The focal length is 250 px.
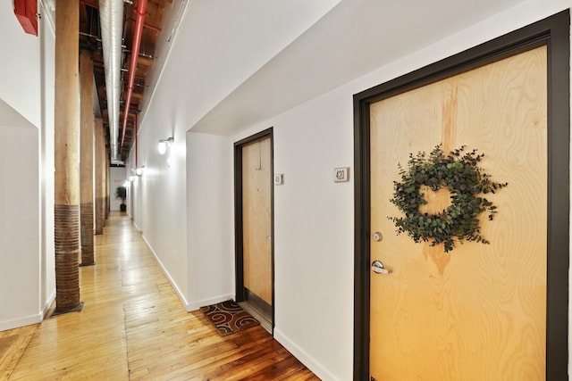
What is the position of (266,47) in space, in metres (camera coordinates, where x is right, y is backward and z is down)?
(-0.11, -1.50, -0.85)

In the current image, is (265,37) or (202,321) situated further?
(202,321)

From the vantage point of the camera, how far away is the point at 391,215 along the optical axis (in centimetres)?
158

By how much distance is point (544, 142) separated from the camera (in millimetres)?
1026

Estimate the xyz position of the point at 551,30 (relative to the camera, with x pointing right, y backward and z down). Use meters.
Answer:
(1.01, -0.96, -0.61)

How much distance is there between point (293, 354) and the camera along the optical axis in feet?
7.50

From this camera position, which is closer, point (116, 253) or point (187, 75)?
point (187, 75)

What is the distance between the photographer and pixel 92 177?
17.8 feet

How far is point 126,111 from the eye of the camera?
5.52 metres

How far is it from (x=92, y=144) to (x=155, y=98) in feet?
6.25

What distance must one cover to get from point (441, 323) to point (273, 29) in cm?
186

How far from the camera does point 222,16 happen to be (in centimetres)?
204

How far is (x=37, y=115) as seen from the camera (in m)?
2.82

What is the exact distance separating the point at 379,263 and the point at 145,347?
228 cm

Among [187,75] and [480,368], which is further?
[187,75]

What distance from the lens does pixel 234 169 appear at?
3334 mm

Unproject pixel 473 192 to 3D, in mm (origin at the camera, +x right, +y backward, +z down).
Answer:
(895, -1206, 9)

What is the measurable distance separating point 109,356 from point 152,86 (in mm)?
4790

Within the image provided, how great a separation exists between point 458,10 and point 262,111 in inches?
64.3

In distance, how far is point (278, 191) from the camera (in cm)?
252

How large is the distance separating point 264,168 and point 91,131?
4.69 m

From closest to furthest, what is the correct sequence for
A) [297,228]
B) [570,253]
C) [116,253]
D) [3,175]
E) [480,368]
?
[570,253]
[480,368]
[297,228]
[3,175]
[116,253]

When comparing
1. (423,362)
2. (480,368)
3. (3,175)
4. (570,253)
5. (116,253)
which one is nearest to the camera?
(570,253)
